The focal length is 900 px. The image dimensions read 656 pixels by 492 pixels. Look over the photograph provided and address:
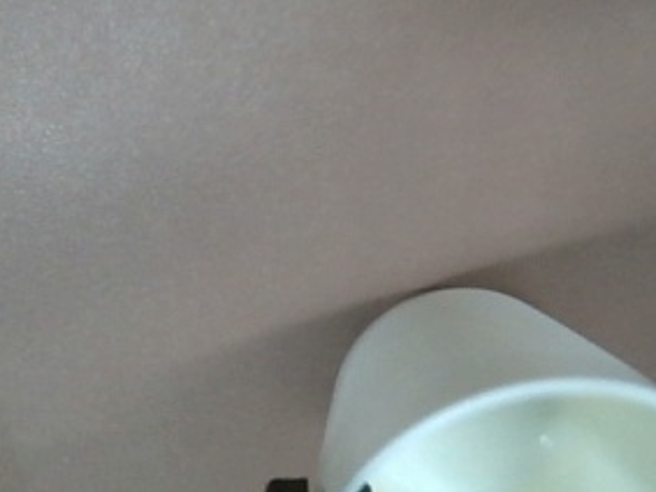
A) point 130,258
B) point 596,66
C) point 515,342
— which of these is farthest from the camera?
point 130,258

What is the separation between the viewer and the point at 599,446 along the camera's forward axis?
0.205 metres

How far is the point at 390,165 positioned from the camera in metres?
0.207

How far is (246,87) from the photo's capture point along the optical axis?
20.7 cm

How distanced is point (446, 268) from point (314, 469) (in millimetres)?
63

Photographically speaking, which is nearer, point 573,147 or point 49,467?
point 573,147

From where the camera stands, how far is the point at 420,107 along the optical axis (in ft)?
0.666

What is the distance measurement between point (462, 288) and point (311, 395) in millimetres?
46

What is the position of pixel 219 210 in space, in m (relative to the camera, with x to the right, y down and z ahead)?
(-0.026, -0.009, 0.215)

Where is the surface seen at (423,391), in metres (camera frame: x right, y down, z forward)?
(0.016, 0.023, 0.145)

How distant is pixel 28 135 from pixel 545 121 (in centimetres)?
12.1

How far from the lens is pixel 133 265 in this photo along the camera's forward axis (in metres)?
0.222

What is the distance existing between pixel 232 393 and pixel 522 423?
72 millimetres

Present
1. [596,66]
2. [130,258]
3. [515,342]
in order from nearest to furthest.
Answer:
[515,342]
[596,66]
[130,258]

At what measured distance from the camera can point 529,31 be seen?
0.196m

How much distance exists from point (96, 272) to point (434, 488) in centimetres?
9.9

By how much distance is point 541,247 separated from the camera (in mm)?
207

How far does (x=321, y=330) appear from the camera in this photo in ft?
0.721

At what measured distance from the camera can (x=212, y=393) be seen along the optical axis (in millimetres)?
228

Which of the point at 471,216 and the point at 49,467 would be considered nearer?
the point at 471,216

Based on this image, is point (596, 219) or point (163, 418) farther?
point (163, 418)

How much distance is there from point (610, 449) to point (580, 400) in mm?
13

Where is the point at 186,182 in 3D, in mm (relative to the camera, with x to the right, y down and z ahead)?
(-33, -15, 214)
